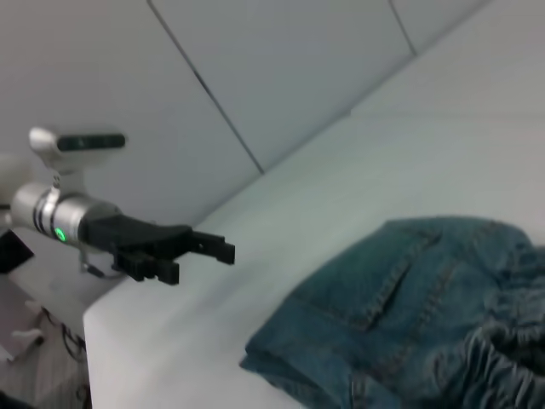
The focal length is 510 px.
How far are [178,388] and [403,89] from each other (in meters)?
0.662

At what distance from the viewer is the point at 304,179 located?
85.2cm

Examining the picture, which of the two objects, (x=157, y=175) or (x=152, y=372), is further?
(x=157, y=175)

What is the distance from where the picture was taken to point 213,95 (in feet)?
2.958

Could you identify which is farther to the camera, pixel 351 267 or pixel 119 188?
pixel 119 188

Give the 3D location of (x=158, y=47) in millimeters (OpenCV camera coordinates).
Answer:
(-193, -256, 839)

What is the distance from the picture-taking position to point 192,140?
909 mm

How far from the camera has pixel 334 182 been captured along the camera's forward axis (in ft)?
2.525

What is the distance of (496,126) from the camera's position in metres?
0.639

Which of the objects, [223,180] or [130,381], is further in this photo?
[223,180]

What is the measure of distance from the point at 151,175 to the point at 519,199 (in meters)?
0.606

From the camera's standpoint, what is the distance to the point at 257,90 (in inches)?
36.70

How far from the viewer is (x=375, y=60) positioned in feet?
3.324

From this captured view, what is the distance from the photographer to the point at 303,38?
937 millimetres

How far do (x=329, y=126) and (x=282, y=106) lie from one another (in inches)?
4.18

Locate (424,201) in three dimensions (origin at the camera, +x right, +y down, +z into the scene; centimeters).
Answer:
(16.5, -0.5, 58.4)

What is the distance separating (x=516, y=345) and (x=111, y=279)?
0.758 m

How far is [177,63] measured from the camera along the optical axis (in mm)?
858

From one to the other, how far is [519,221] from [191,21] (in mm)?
612

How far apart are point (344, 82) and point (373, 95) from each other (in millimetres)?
64

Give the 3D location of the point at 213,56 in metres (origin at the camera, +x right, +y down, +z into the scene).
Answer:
(-0.110, -0.254, 0.881)
